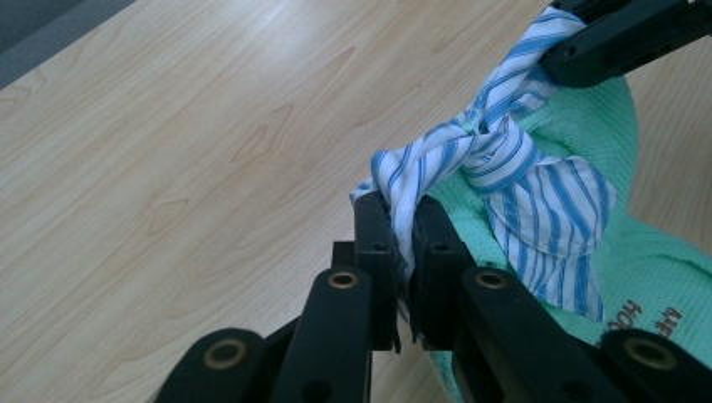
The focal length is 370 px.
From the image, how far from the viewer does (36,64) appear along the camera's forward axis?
3.274 feet

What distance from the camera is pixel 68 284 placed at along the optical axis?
0.218m

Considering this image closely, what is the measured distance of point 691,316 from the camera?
191 mm

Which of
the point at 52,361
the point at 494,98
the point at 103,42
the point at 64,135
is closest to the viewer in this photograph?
the point at 494,98

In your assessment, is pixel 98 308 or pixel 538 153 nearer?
pixel 538 153

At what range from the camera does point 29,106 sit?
0.272 m

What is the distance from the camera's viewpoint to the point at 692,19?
0.103 meters

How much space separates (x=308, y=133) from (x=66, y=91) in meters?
0.193

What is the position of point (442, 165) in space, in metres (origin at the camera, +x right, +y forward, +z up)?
(0.022, 0.092, 0.009)

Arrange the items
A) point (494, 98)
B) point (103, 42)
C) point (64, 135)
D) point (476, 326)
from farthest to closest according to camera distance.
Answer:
1. point (103, 42)
2. point (64, 135)
3. point (494, 98)
4. point (476, 326)

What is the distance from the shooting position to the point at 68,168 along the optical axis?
0.250 m

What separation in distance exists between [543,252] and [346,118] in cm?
17.7

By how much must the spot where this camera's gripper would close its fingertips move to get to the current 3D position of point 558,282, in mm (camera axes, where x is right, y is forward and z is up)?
(57, 6, -19)

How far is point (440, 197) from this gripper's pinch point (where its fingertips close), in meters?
0.019

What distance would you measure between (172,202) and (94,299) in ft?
0.233

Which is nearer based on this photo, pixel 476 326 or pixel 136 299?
pixel 476 326

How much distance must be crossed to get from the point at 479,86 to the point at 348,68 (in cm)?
9.9

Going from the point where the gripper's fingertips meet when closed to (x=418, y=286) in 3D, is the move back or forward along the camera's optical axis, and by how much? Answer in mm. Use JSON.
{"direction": "back", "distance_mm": 33}

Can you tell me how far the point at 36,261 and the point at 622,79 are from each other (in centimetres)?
31.6

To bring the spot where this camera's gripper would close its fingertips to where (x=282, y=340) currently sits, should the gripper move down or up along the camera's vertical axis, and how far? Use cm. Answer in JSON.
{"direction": "down", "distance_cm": 1.8}

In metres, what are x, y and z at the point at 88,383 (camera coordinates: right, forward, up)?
(-0.146, 0.196, -0.099)

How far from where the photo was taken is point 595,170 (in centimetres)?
10.8

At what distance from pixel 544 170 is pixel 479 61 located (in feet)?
0.659

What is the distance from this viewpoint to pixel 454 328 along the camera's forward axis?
0.078 m

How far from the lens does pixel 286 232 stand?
0.228 meters

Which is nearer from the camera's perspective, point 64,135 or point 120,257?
point 120,257

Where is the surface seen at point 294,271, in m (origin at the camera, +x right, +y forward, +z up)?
(-0.037, 0.218, -0.041)
